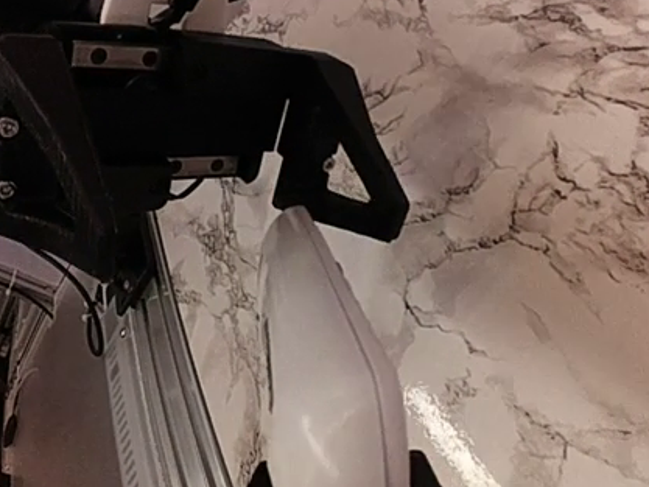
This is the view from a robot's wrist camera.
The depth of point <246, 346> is 33 cm.
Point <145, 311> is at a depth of 48 cm.
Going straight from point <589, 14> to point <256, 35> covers 39 cm.
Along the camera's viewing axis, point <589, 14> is 22 cm out.
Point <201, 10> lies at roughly 18 cm from the camera.
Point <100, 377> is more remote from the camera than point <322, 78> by 31 cm.
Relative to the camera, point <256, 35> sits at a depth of 54 cm.
